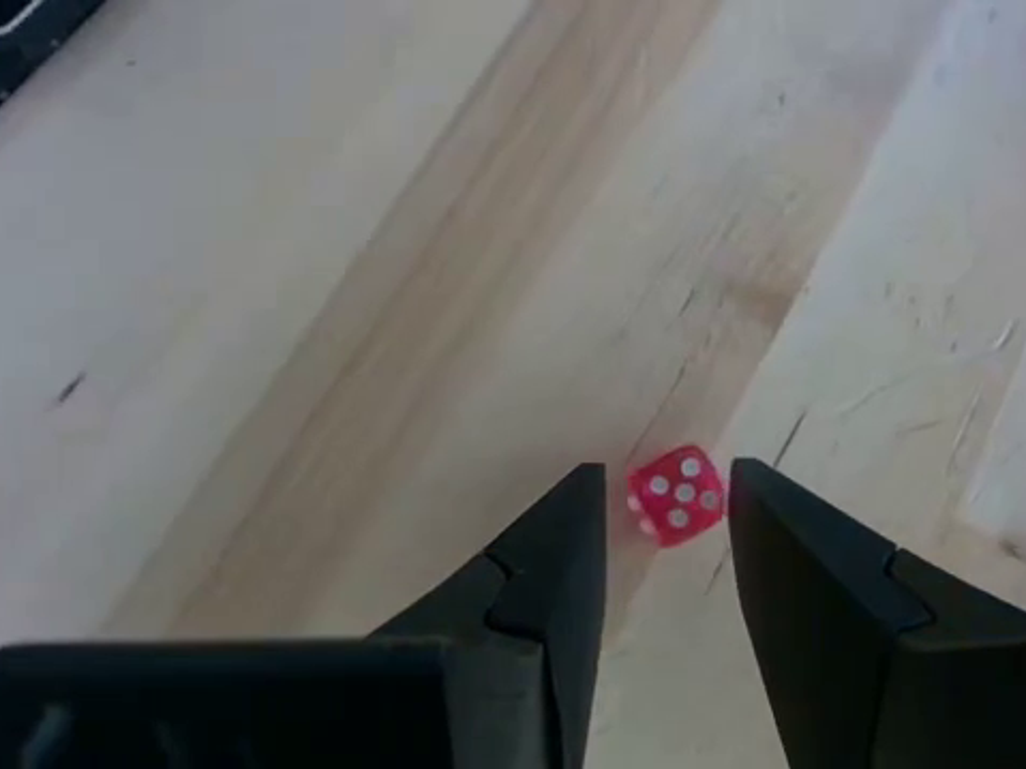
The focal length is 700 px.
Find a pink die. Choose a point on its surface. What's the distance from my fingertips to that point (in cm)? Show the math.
Where the fingertips would meet: pixel (680, 504), depth ≈ 10.9 cm
Pink die: pixel (673, 485), depth ≈ 11.5 cm
Forward = object depth − fingertip depth = 11.5 − 10.9 = 0.6 cm
Right of the fingertips ≈ -0.1 cm
Down from the fingertips ≈ -0.2 cm
Total distance = √(forward² + right² + down²) = √(0.6² + (-0.1)² + (-0.2)²) = 0.6 cm
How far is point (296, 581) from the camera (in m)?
0.113
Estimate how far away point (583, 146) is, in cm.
13.7
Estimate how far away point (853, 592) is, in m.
0.068
